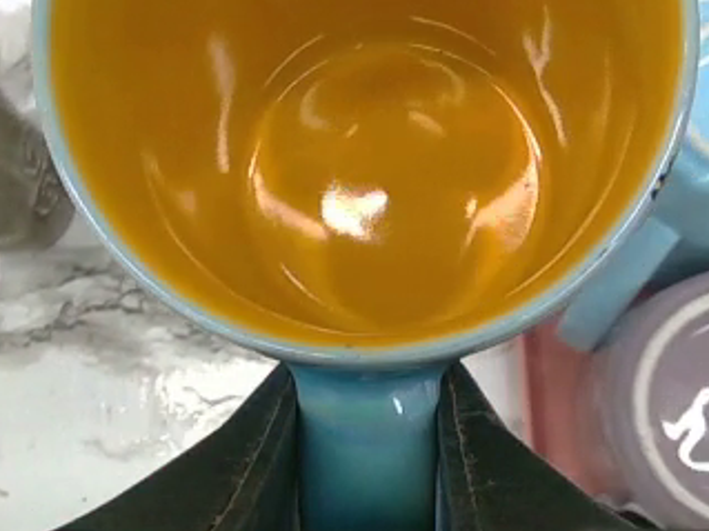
### The surface at [434, 49]: more than 39 cm from the lens or not? Answer in JSON.
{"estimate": false}

### Depth reading at the surface at [447, 429], in cm? A rough figure will do. Answer in JSON.
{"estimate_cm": 11}

### So how far away from us is the surface at [303, 334] in this picture, in cm? A rough figure will do. Answer in JSON.
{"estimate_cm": 11}

### depth from camera for the surface at [652, 81]
[cm] A rough figure will do. Answer in JSON.
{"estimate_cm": 12}

### Does the surface at [274, 345] sit beyond the 7 cm mark from the camera? Answer in JSON.
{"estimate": true}

